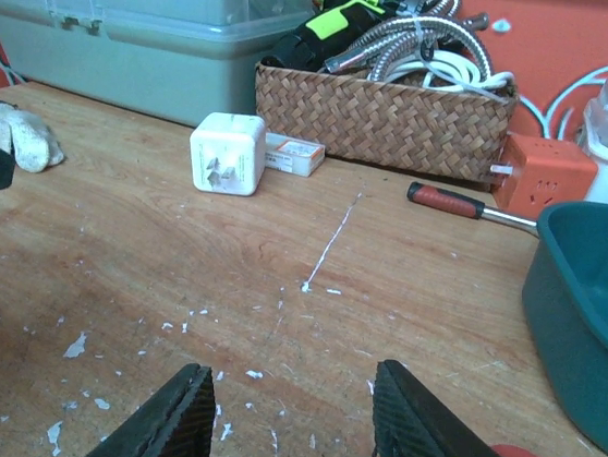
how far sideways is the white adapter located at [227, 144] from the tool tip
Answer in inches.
2.3 inches to the left
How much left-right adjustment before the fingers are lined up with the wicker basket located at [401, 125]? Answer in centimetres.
10.0 centimetres to the right
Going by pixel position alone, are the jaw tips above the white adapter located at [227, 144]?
No
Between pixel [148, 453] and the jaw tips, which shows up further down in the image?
Pixel [148, 453]
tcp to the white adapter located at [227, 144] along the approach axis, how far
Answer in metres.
About 0.280 metres
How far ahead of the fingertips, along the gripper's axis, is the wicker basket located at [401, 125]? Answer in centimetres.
About 34.6 centimetres
